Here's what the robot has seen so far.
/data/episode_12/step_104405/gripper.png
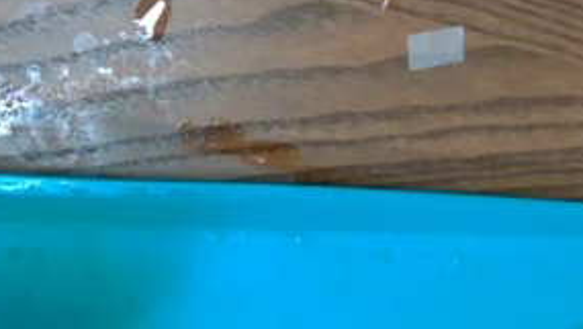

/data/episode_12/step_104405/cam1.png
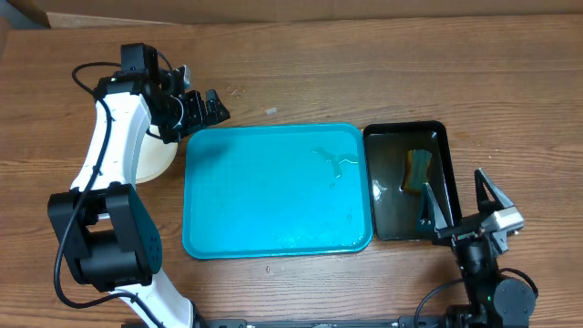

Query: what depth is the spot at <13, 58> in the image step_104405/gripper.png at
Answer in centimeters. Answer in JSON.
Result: {"result_cm": 17.3}
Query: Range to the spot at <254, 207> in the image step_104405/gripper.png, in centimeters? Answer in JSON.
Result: {"result_cm": 20.3}
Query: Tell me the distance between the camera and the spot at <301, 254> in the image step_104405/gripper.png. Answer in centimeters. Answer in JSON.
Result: {"result_cm": 22.1}
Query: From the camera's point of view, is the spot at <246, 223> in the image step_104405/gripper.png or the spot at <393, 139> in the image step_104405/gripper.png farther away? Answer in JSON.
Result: {"result": "spot at <393, 139> in the image step_104405/gripper.png"}
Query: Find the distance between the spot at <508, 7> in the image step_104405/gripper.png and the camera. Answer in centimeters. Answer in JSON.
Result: {"result_cm": 25.9}
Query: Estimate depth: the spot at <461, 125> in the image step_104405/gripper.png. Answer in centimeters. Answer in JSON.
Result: {"result_cm": 25.4}
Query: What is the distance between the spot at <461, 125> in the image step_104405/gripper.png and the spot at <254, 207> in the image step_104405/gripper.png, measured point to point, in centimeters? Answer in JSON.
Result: {"result_cm": 9.4}
